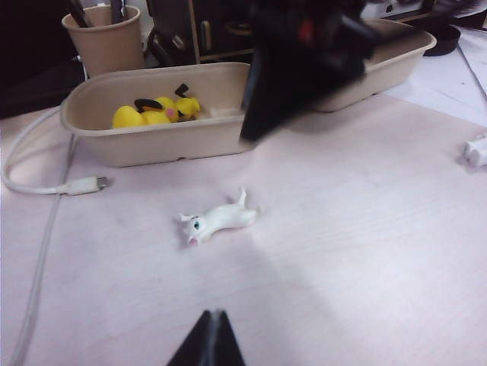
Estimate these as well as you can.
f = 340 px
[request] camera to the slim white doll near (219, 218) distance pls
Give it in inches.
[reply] I'd estimate 10.3 in.
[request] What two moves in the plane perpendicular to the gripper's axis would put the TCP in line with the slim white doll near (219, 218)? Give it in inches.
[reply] Shift 0.6 in left and 2.7 in down.
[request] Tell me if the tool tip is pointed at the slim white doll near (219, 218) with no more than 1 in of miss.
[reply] No
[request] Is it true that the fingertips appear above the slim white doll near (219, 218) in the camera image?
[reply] No.
